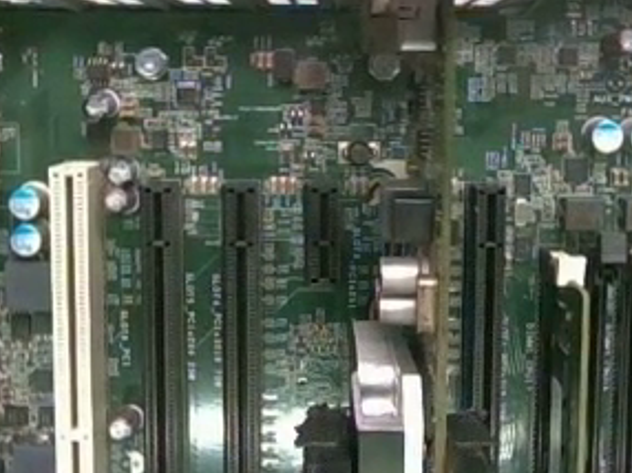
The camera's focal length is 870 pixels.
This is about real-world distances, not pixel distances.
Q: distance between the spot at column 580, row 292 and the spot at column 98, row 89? Approx. 13 cm.
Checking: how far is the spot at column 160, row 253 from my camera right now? Approx. 22 cm.
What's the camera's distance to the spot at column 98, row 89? Approx. 22 cm.
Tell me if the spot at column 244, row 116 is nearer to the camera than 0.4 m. Yes.
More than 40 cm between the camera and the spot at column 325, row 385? No.
